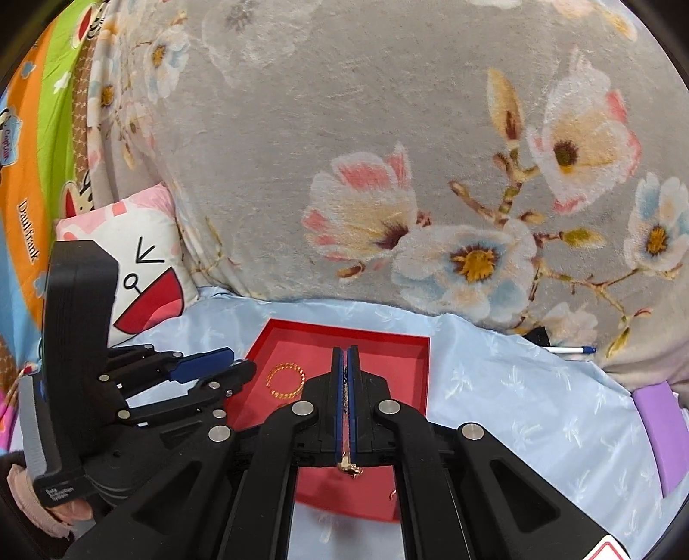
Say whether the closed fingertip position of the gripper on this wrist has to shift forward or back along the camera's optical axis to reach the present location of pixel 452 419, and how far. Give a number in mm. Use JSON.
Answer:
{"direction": "forward", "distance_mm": 166}

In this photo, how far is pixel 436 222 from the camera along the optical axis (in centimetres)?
33.0

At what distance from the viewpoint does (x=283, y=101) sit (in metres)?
0.28

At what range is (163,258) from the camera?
0.49m

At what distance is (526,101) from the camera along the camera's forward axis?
0.587ft

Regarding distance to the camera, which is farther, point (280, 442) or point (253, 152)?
point (253, 152)

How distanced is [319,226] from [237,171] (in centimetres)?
16.9

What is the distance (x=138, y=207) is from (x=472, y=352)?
0.75 meters

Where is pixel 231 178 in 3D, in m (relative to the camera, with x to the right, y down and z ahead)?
(-0.193, -0.188, 0.392)

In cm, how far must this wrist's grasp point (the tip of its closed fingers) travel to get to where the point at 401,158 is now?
25.9

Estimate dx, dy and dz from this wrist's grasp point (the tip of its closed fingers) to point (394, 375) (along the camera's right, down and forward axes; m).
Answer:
(0.067, 0.085, 0.231)

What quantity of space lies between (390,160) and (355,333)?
0.781 ft

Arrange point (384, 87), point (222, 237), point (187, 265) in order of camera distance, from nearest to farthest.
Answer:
point (384, 87), point (222, 237), point (187, 265)

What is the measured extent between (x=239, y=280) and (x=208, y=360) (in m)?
0.42

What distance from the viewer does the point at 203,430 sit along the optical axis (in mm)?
63

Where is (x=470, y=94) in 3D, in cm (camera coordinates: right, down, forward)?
(13.2, -20.7, 20.3)

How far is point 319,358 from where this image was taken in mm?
396

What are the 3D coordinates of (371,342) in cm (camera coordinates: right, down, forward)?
(3.6, 7.6, 37.9)

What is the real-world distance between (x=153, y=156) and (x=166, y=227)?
0.18m

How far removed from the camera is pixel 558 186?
0.729ft

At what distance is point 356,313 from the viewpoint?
47.7cm

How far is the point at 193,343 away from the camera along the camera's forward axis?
43.2cm

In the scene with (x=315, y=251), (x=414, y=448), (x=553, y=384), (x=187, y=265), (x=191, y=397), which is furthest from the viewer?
(x=187, y=265)

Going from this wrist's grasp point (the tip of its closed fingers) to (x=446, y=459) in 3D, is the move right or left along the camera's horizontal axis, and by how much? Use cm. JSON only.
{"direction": "right", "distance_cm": 2.9}

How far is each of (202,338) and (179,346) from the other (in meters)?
0.05

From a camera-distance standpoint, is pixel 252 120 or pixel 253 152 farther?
pixel 253 152
